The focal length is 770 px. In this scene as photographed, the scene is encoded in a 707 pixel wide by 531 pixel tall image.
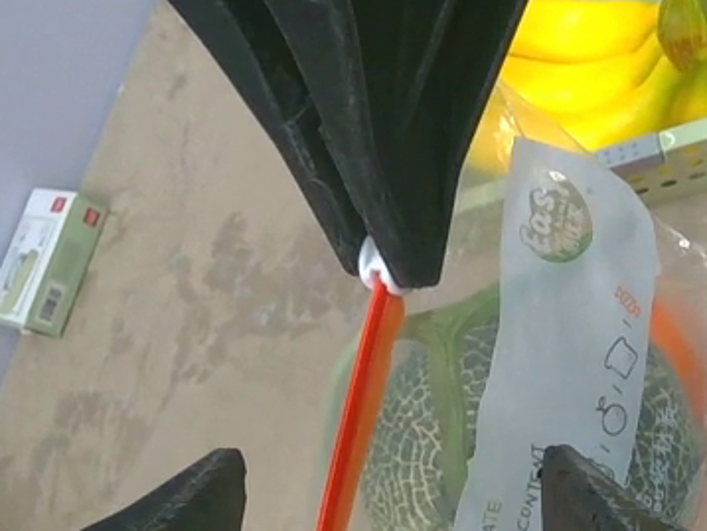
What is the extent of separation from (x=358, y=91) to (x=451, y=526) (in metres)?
0.116

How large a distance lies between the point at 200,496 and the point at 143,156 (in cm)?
56.4

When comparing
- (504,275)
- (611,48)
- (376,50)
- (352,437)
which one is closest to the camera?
(376,50)

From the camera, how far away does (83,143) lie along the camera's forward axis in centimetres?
68.8

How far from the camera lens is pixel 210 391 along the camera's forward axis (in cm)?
53.0

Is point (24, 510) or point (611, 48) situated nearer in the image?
point (611, 48)

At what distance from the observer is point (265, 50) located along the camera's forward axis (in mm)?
151

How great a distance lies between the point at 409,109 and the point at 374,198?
20 mm

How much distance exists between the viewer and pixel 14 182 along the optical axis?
64.8 cm

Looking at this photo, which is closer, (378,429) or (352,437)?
(352,437)

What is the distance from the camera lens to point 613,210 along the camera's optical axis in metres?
0.216

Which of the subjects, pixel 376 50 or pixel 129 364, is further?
pixel 129 364

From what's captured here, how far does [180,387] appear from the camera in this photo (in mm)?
544

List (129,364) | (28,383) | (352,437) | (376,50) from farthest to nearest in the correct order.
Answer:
(28,383), (129,364), (352,437), (376,50)

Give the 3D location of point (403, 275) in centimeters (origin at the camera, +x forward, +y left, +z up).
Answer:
(17.6, -1.2, -0.2)

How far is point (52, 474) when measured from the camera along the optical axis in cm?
58.0

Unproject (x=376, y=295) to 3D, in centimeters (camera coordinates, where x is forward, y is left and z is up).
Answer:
(18.3, -0.6, -0.7)

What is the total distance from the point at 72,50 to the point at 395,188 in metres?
0.580

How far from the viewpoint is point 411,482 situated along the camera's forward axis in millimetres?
205

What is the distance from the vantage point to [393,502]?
0.688 feet

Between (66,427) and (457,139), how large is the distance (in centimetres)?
50.0

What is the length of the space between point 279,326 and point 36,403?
23.0cm

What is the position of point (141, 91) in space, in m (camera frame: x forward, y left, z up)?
(0.683, 0.177, 0.145)
